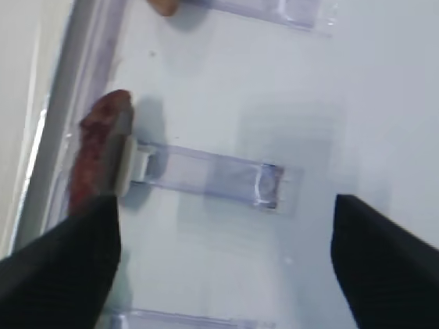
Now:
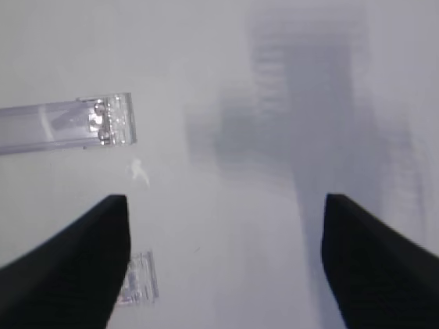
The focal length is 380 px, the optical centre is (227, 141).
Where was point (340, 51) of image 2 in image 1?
out of view
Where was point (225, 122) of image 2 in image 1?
hidden
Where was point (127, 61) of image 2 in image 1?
[312, 141]
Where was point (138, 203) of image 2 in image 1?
[280, 270]
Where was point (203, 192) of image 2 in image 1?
hidden
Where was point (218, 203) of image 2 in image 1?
hidden
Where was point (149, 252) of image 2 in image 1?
[275, 322]
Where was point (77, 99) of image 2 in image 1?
[260, 161]
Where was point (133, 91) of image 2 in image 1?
[309, 168]
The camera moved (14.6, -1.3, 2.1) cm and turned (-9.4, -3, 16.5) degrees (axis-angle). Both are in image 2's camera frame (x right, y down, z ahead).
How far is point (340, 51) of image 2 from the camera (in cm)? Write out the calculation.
Match in image 1: out of view, so can't triangulate
Depth by eye ~ 28.4 cm
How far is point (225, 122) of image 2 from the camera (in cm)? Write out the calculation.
Match in image 1: hidden, so can't triangulate
Depth by eye ~ 28.6 cm
